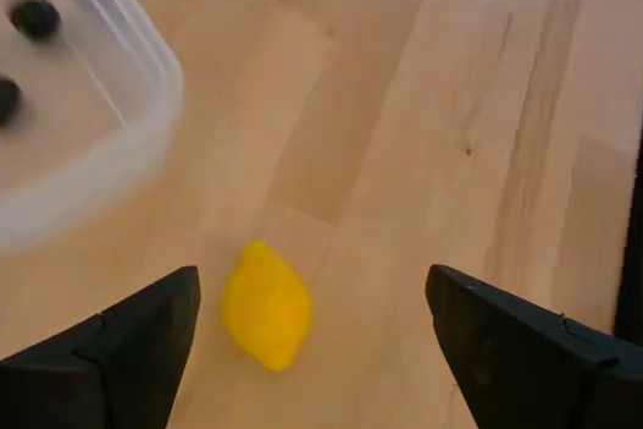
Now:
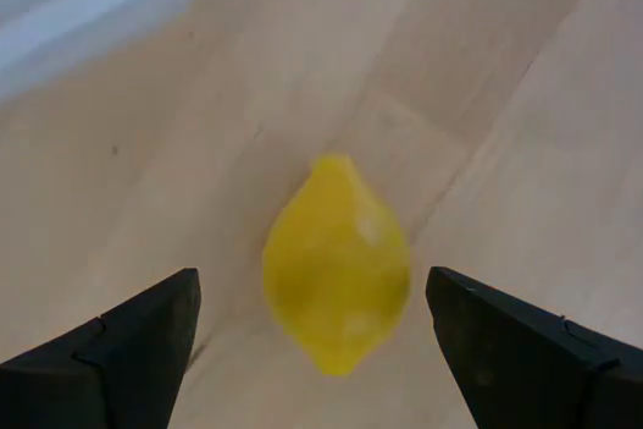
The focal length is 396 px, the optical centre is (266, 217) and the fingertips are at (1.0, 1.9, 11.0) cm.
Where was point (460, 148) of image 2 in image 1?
[329, 226]
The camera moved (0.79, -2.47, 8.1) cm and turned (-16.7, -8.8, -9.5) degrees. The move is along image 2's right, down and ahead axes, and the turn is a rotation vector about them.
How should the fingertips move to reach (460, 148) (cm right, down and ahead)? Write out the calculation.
In image 1: (329, 226)
Lens distortion: small
Without the rotation = (329, 226) rotated by (16.7, 8.8, 9.5) degrees = (404, 123)
Shift in x = 404 − 460 = -56 px
Pixels from centre = 404 − 266 = 138 px
Depth = (focal length × move right − pixels from centre × move ahead) / shift = (396 × 0.79 − 138 × 8.1) / (-56) = (312.84 − 1117.8) / (-56) = -804.96 / (-56) = 14.4 cm
Right of the camera = (x − centre x) × depth / focal length = (460 − 266) × 14.4 / 396 = 7.1 cm
Down from the camera = (y − centre y) × depth / focal length = (148 − 217) × 14.4 / 396 = -2.5 cm
From the fingertips = (right, down, depth) − fingertips = (7.1, -2.5, 14.4) − (1.0, 1.9, 11.0) = (6.1, -4.4, 3.4) cm
Between the fingers? no
